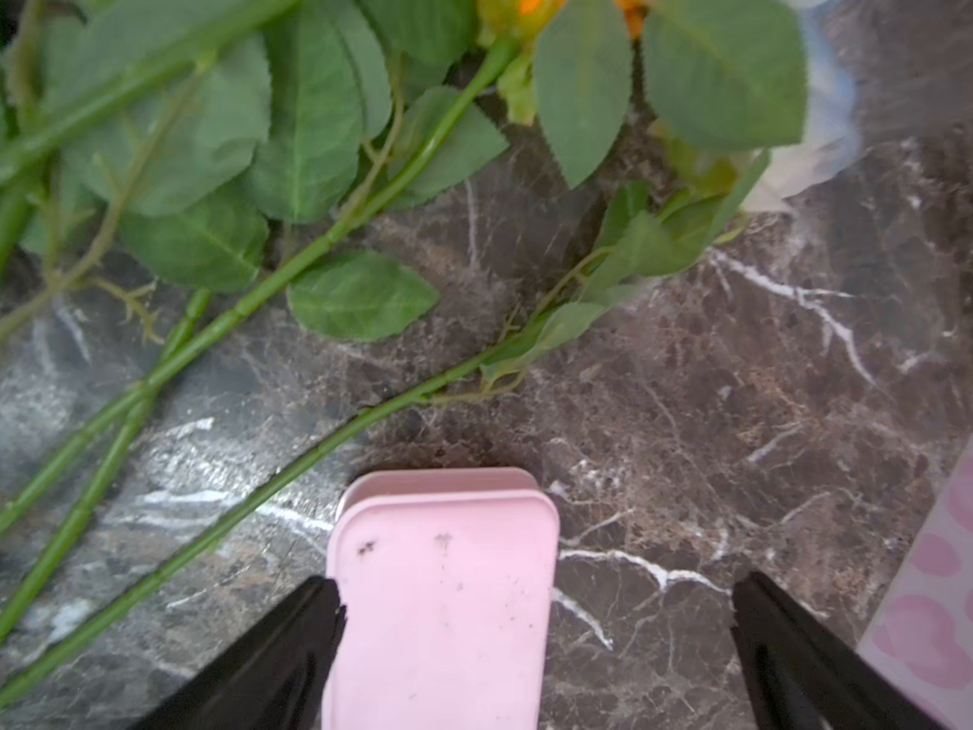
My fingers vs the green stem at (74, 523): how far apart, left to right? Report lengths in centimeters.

left: 15.3 centimeters

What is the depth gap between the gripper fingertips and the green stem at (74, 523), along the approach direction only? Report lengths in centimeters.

3.6 centimeters

